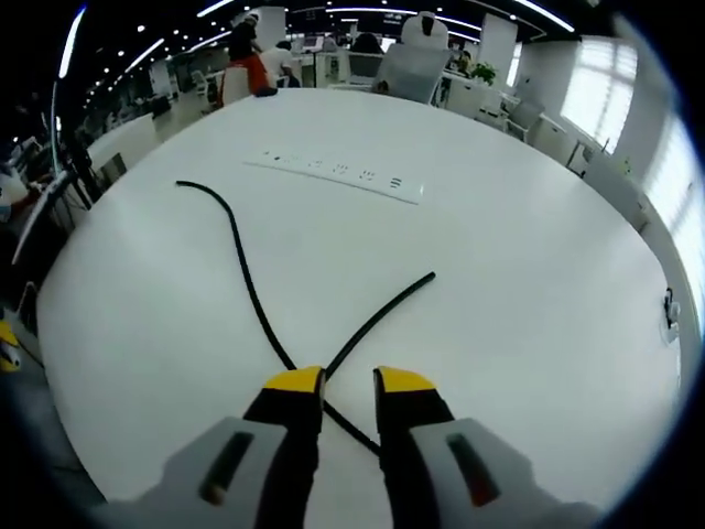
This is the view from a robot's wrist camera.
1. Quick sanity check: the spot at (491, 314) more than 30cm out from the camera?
nope
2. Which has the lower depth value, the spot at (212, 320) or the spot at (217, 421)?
the spot at (217, 421)
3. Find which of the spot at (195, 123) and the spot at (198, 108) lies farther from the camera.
the spot at (198, 108)
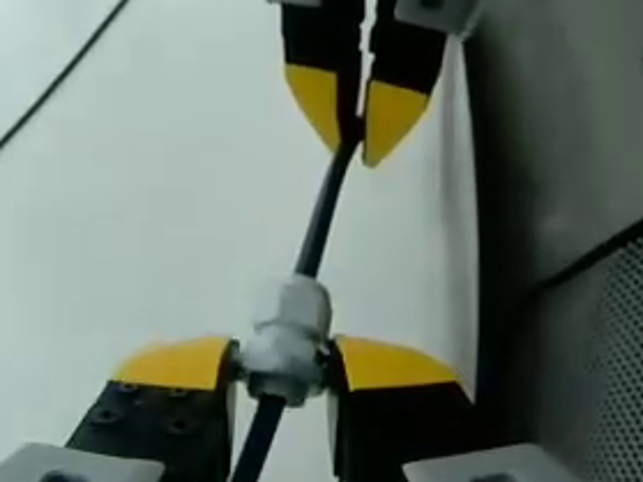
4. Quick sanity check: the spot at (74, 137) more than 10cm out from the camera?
yep
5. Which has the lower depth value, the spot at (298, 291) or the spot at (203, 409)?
the spot at (203, 409)
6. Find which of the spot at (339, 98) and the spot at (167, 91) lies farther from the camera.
the spot at (167, 91)
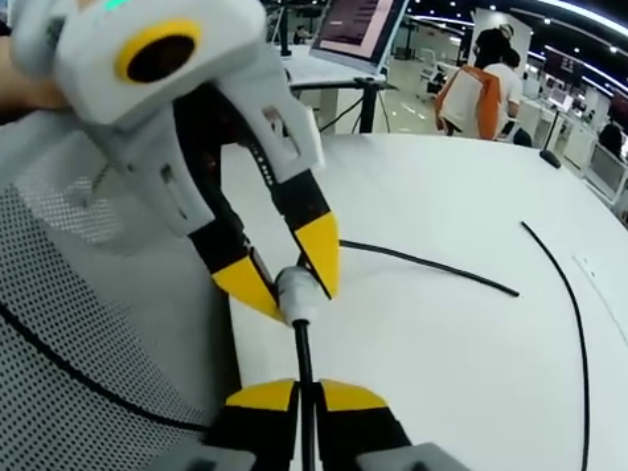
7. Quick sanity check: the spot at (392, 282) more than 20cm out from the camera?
yep
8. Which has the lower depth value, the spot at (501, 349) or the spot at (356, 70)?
the spot at (501, 349)
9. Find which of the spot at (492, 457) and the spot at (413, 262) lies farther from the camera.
the spot at (413, 262)
